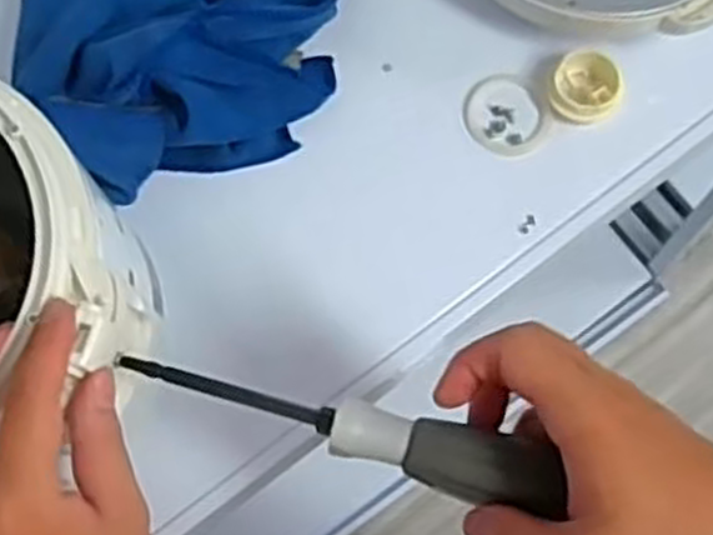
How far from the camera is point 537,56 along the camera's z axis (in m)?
0.640

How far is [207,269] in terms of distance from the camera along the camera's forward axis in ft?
1.970

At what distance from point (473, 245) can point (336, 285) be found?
0.088 m

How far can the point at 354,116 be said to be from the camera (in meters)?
0.634

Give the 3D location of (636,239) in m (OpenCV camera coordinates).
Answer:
(0.411, -0.041, 1.462)

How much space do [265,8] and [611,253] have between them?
0.971 m

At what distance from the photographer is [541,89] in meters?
0.636

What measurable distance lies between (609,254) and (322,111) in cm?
93.1

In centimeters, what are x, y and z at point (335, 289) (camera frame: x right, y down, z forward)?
(-1.3, 1.3, 60.6)

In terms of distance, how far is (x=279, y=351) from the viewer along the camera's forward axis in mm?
587

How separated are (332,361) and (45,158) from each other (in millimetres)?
222

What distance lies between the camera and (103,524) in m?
0.380

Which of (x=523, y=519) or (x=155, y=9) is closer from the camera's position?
(x=523, y=519)

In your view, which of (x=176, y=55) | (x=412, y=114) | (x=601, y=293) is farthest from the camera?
(x=601, y=293)

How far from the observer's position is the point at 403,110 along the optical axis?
25.06 inches

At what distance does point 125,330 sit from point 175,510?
0.410 feet

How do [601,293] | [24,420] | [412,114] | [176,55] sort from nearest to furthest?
[24,420]
[176,55]
[412,114]
[601,293]

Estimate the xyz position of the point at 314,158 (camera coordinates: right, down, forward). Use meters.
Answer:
(-0.027, -0.068, 0.628)

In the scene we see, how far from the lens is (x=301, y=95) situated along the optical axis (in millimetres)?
626

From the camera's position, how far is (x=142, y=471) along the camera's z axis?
54.2cm

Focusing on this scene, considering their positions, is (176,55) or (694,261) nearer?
(176,55)

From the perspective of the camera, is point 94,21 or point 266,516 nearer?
point 94,21

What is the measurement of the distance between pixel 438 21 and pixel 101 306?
1.117ft
